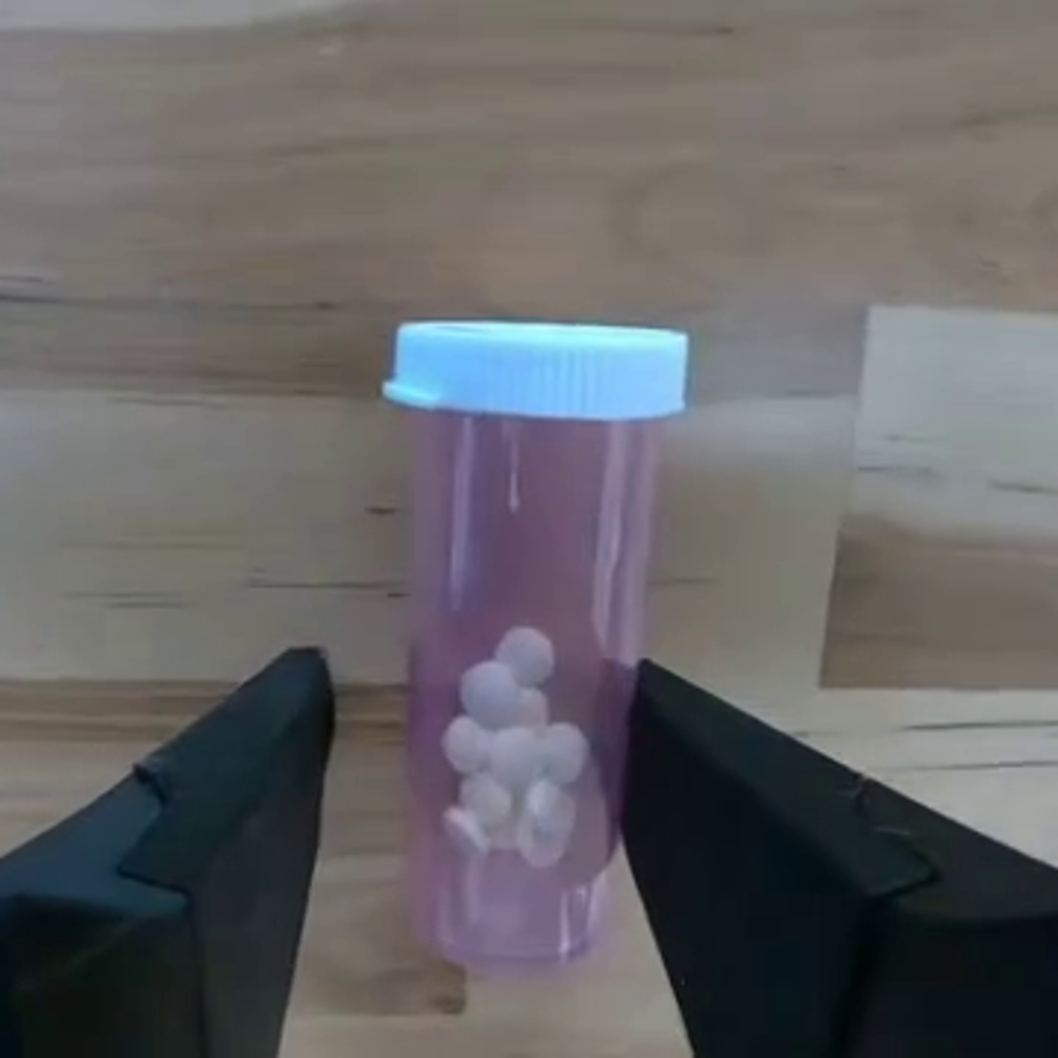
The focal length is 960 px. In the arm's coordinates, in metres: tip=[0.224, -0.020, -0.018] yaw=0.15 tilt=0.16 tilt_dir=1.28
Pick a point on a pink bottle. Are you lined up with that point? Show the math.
Pink bottle: at (527, 653)
Spot straight below the gripper: (482, 703)
Gap right in the image: about 0.002 m
Gap up in the image: about 0.012 m
Image right, in the arm's axes = (cos(yaw), sin(yaw)) = (cos(0.15), sin(0.15)) = (0.989, 0.149)
Image up, in the arm's axes = (-sin(yaw), cos(yaw)) = (-0.149, 0.989)
Move = gap right * image right + gap up * image up = 0.002 * (0.989, 0.149) + 0.012 * (-0.149, 0.989) = (0.000, 0.012) m
Goal = tip + move = (0.224, -0.020) + (0.000, 0.012) = (0.224, -0.008) m
Length of the move = sqrt(0.000^2 + 0.012^2) = 0.012 m
Lined up (within 0.02 m)? 0.012 < 0.02, so yes
